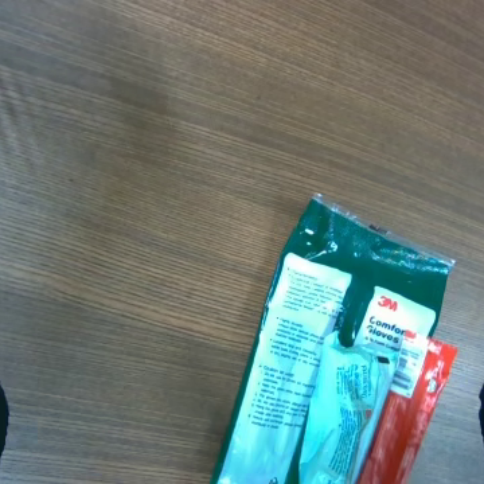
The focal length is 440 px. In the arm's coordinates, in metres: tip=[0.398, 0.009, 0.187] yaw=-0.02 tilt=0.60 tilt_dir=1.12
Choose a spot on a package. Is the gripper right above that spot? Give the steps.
Package: pixel (358, 367)
Going straight down, the gripper lands at: (169, 317)
Offset right in the image ~ 0.124 m
Offset up in the image ~ -0.035 m
Image right, in the arm's axes = (cos(yaw), sin(yaw)) = (cos(-0.02), sin(-0.02)) = (1.000, -0.020)
Image up, in the arm's axes = (-sin(yaw), cos(yaw)) = (0.020, 1.000)
Move = offset right * image right + offset up * image up = 0.124 * (1.000, -0.020) + (-0.035) * (0.020, 1.000) = (0.123, -0.037) m
Target = tip + move = (0.398, 0.009) + (0.123, -0.037) = (0.521, -0.028) m
Distance to move = sqrt(0.123**2 + (-0.037)**2) = 0.128 m
Lined up (within 0.02 m)? 0.128 >= 0.02, so no
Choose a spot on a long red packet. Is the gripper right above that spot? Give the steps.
Long red packet: pixel (406, 414)
Going straight down, the gripper lands at: (169, 317)
Offset right in the image ~ 0.166 m
Offset up in the image ~ -0.071 m
Image right, in the arm's axes = (cos(yaw), sin(yaw)) = (cos(-0.02), sin(-0.02)) = (1.000, -0.020)
Image up, in the arm's axes = (-sin(yaw), cos(yaw)) = (0.020, 1.000)
Move = offset right * image right + offset up * image up = 0.166 * (1.000, -0.020) + (-0.071) * (0.020, 1.000) = (0.165, -0.074) m
Target = tip + move = (0.398, 0.009) + (0.165, -0.074) = (0.563, -0.065) m
Distance to move = sqrt(0.165**2 + (-0.074)**2) = 0.181 m
Lined up (within 0.02 m)? 0.181 >= 0.02, so no
